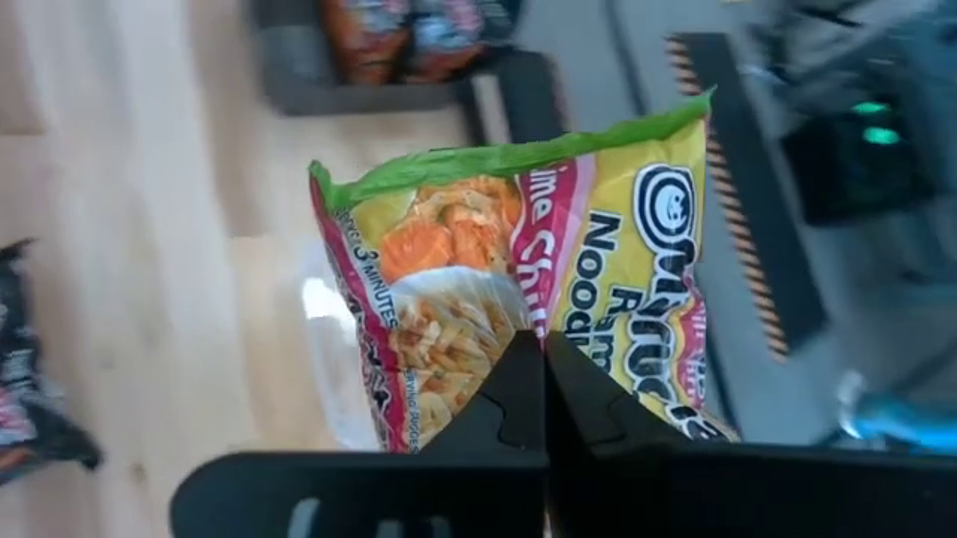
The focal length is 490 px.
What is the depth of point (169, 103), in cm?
36.1
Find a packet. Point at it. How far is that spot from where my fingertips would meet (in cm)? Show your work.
Where the fingertips would meet: at (532, 353), depth ≈ 10.9 cm
Packet: at (497, 239), depth ≈ 11.6 cm
Ahead = object depth - fingertip depth = 11.6 - 10.9 = 0.7 cm
Right of the fingertips ≈ -0.8 cm
Down from the fingertips ≈ -2.6 cm
Total distance = sqrt(ahead^2 + right^2 + down^2) = sqrt(0.7^2 + (-0.8)^2 + (-2.6)^2) = 2.8 cm
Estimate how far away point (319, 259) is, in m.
0.393
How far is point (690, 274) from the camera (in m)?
0.116
